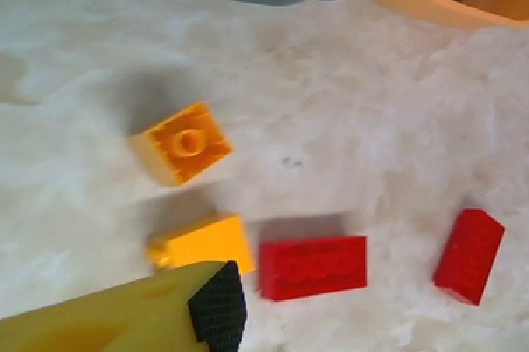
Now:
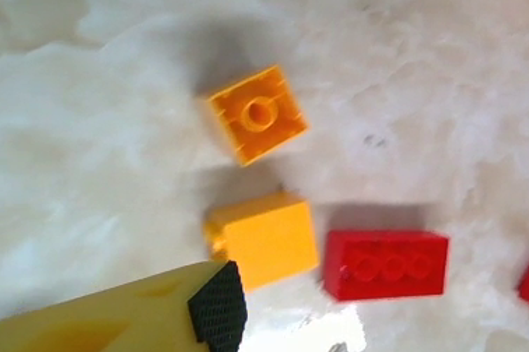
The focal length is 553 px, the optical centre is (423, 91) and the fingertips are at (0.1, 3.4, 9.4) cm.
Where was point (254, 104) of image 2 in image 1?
[184, 134]
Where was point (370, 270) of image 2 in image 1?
[300, 272]
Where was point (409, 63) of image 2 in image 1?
[314, 93]
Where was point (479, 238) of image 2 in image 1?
[393, 237]
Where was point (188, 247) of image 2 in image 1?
[134, 271]
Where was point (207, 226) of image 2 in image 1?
[150, 250]
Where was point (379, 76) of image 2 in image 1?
[289, 106]
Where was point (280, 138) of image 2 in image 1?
[210, 161]
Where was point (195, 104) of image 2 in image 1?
[129, 143]
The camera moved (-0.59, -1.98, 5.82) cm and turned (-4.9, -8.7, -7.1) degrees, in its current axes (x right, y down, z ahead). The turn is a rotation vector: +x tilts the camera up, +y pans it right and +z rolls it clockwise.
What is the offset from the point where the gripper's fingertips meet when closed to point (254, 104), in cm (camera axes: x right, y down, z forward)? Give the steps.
Match in image 1: (184, 134)
Lens distortion: small
With the camera's turn undone = (184, 134) rotated by (4.9, 8.7, 7.1) degrees = (278, 62)
Disparity in y = 62 − 104 = -42 px
Pixels from centre = 62 − 91 = -29 px
Depth = (focal length × move down − pixels from centre × move ahead) / disparity = (553 × (-1.98) − (-29) × 5.82) / (-42) = (-1094.94 − (-168.78)) / (-42) = -926.16 / (-42) = 22.1 cm
Right of the camera = (x − centre x) × depth / focal length = (254 − 423) × 22.1 / 553 = -6.8 cm
Down from the camera = (y − centre y) × depth / focal length = (104 − 91) × 22.1 / 553 = 0.5 cm
From the fingertips = (right, down, depth) − fingertips = (-6.8, 0.5, 22.1) − (0.1, 3.4, 9.4) = (-6.9, -2.9, 12.7) cm
Between the fingers? no
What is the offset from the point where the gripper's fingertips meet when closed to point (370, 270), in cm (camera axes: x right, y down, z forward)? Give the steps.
Match in image 1: (300, 272)
Lens distortion: small
With the camera's turn undone = (300, 272) rotated by (4.9, 8.7, 7.1) degrees = (370, 207)
Disparity in y = 207 − 270 = -63 px
Pixels from centre = 207 − 91 = 116 px
Depth = (focal length × move down − pixels from centre × move ahead) / disparity = (553 × (-1.98) − 116 × 5.82) / (-63) = (-1094.94 − 675.12) / (-63) = -1770.06 / (-63) = 28.1 cm
Right of the camera = (x − centre x) × depth / focal length = (370 − 423) × 28.1 / 553 = -2.7 cm
Down from the camera = (y − centre y) × depth / focal length = (270 − 91) × 28.1 / 553 = 9.1 cm
From the fingertips = (right, down, depth) − fingertips = (-2.7, 9.1, 28.1) − (0.1, 3.4, 9.4) = (-2.8, 5.7, 18.7) cm
Between the fingers? no
